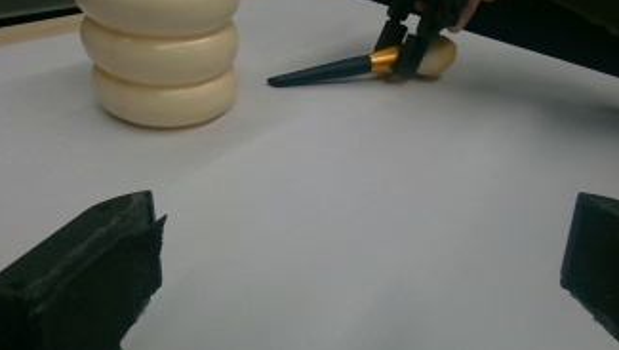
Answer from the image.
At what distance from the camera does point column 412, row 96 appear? 39.1cm
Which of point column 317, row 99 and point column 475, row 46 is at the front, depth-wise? point column 317, row 99
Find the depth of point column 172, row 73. 26.6cm
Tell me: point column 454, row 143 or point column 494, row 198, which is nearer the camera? point column 494, row 198
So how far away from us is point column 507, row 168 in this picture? 31.5cm
